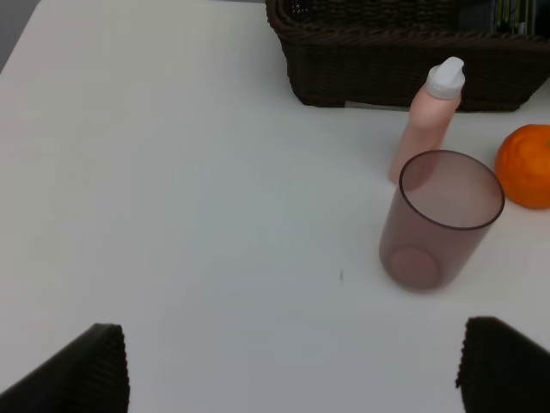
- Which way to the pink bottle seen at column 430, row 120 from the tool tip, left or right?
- Right.
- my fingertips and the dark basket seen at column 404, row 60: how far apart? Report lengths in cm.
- 39.2 cm.
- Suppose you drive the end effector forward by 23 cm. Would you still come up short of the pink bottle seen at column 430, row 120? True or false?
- True.
